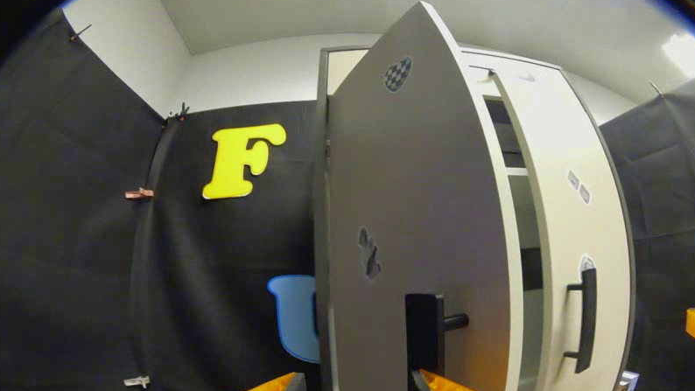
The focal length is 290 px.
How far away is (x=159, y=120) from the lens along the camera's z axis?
0.94m

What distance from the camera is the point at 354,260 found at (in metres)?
0.30

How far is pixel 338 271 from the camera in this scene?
335 millimetres

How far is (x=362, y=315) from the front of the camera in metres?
0.26

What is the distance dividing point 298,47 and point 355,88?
55.19 inches

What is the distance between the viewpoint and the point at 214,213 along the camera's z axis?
34.23 inches

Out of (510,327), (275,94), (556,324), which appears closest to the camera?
(510,327)

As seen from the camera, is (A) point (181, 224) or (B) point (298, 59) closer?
(A) point (181, 224)

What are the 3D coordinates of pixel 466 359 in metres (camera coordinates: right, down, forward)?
(0.066, 0.099, 0.118)

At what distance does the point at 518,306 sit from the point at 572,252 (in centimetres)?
19.4

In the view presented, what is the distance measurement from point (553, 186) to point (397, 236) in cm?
19.3

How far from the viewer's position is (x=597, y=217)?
0.775 feet

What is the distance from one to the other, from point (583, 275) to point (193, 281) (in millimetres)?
957

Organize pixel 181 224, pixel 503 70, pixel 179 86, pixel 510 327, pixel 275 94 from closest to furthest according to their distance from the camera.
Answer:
pixel 510 327, pixel 503 70, pixel 181 224, pixel 275 94, pixel 179 86

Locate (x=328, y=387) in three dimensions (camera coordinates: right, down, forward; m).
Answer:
(-0.029, 0.289, 0.292)

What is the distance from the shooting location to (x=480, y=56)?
1.564 ft

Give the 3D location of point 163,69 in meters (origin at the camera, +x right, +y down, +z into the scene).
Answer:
(-1.071, -0.914, 1.235)

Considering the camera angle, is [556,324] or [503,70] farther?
[503,70]

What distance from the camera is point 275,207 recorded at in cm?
90.0

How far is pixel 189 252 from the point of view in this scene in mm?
803

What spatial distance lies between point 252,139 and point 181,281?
24.43 inches

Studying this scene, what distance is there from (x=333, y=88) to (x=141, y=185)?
80.9 centimetres

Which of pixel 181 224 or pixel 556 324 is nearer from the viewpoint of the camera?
pixel 556 324
